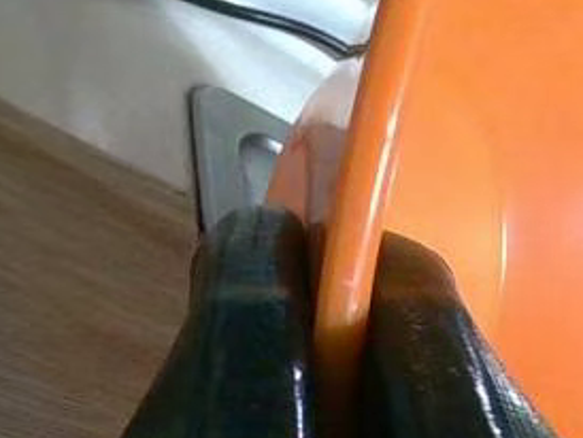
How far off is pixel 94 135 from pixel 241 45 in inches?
4.73

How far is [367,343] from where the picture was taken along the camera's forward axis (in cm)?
7.1

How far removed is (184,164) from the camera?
0.298 metres

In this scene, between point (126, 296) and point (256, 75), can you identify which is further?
point (256, 75)

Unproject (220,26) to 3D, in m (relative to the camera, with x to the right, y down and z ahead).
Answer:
(-0.032, -0.085, 0.372)

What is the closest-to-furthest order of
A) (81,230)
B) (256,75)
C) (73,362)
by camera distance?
(73,362)
(81,230)
(256,75)

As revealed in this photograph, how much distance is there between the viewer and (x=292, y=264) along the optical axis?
3.11 inches

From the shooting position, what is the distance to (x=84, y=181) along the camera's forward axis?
10.09 inches

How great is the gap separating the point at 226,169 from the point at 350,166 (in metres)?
0.243

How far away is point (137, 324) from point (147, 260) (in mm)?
25

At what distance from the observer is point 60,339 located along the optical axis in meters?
0.215

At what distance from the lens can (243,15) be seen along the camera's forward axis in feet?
1.252

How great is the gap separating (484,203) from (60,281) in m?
0.112

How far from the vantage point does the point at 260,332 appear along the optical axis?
69mm

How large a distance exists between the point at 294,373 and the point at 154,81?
10.29 inches

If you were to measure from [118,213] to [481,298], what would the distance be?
11.1 centimetres

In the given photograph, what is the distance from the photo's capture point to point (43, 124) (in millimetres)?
259

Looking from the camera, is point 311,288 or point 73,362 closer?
point 311,288

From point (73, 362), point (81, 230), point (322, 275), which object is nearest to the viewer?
point (322, 275)

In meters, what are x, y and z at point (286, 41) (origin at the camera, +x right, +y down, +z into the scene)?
(-0.003, -0.083, 0.398)

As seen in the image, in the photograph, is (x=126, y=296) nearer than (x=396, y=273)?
No

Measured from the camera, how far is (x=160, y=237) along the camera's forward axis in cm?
26.5

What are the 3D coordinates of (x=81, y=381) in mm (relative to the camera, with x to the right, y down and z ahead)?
(-53, 41, 212)
